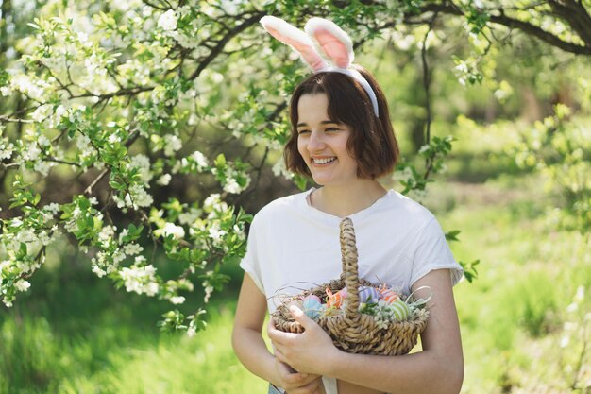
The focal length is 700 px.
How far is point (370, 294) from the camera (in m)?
1.691
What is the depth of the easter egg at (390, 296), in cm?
170.9
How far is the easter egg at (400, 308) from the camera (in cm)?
165.7
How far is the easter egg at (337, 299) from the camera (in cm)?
168.4
